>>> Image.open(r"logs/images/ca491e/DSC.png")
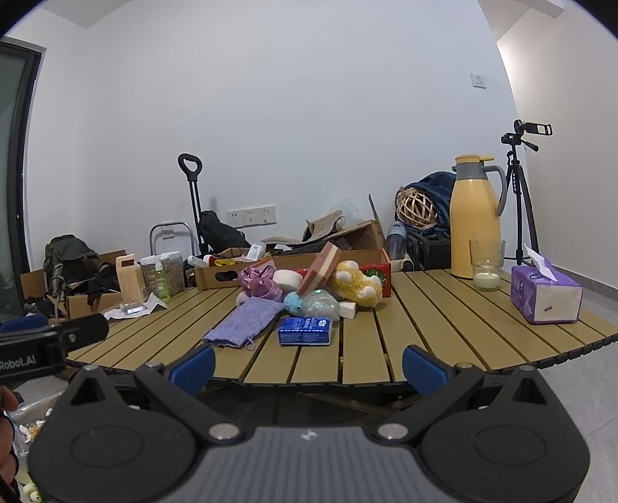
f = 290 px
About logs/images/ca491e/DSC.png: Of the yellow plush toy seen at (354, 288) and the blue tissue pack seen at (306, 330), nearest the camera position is the blue tissue pack.
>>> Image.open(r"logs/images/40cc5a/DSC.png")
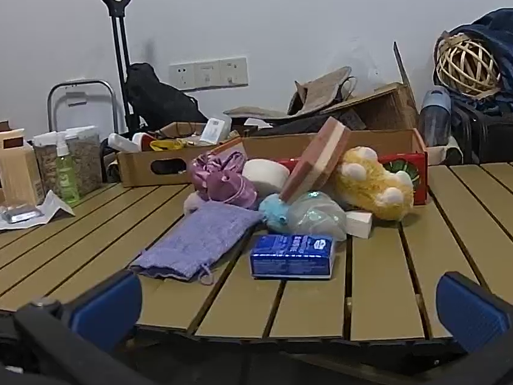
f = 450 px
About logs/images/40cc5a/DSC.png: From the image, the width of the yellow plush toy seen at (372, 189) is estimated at 0.056 m.
